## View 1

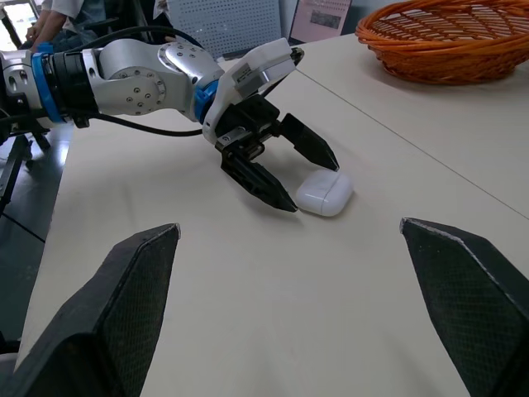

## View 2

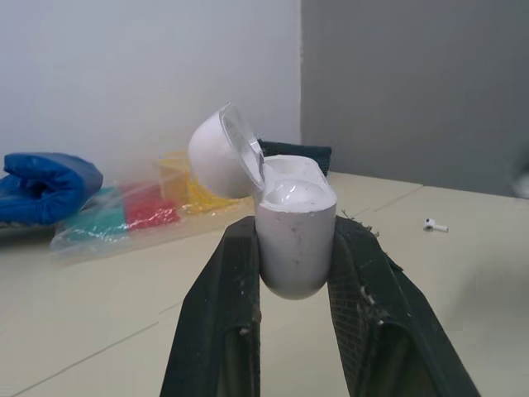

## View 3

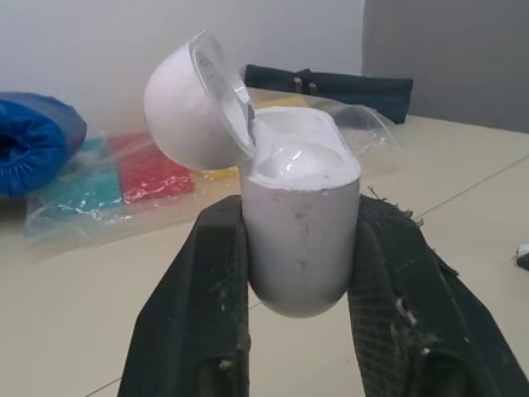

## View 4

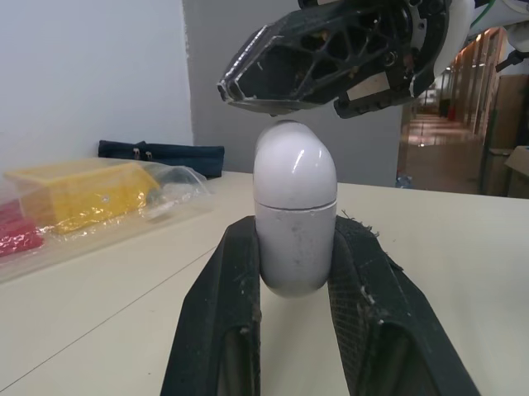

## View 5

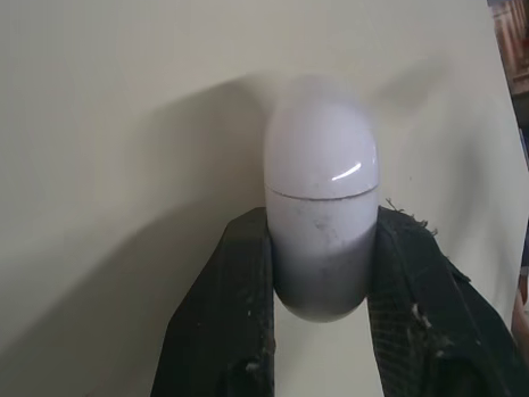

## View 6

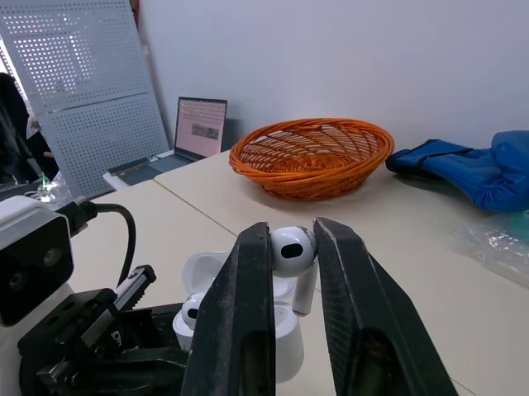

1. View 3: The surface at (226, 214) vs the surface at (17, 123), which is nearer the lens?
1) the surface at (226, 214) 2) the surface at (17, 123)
1
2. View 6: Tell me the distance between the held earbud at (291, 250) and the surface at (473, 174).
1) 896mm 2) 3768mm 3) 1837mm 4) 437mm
4
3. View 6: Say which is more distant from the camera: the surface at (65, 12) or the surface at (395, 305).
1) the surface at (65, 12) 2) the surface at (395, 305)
1
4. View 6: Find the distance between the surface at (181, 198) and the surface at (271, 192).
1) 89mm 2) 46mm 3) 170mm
3
